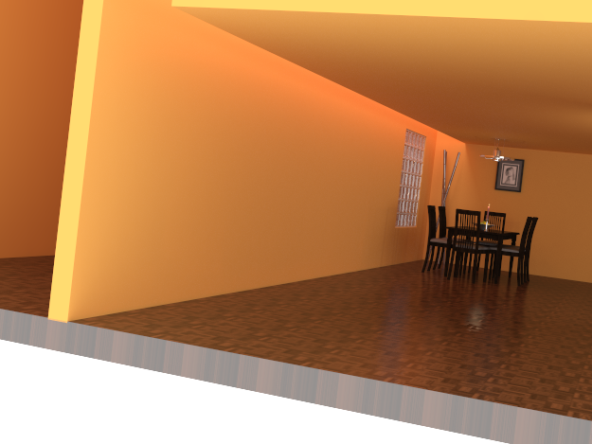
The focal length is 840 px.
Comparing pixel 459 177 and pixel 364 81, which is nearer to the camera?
pixel 364 81

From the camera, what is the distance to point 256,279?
22.2 feet

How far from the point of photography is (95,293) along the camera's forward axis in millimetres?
4795

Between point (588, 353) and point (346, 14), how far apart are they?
2.78 meters

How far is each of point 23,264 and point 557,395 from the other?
4.39 metres

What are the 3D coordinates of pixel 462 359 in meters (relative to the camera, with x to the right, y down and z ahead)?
(0.93, 0.77, 4.68)

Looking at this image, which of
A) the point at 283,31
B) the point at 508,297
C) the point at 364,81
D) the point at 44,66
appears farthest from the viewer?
the point at 508,297

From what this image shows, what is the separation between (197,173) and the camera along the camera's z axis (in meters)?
5.69

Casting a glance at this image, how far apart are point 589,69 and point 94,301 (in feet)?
10.2

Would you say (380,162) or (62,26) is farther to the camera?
(380,162)

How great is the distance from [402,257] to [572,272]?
7.83ft

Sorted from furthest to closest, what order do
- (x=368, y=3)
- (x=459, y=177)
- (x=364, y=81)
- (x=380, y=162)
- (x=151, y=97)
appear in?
(x=459, y=177), (x=380, y=162), (x=364, y=81), (x=151, y=97), (x=368, y=3)

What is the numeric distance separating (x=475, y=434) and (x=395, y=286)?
4320mm

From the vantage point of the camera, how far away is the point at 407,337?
5.21m

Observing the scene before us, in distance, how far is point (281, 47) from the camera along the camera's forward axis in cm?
528

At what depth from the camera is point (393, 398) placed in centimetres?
391

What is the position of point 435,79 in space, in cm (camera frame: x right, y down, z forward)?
(99, -101, 587)

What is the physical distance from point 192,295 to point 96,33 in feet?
6.66

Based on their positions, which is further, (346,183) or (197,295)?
(346,183)

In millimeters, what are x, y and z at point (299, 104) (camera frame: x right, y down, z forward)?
(33, -1004, 7157)

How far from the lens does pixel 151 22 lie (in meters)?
4.96

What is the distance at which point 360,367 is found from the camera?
13.7 ft

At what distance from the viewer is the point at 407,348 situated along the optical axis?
4829mm
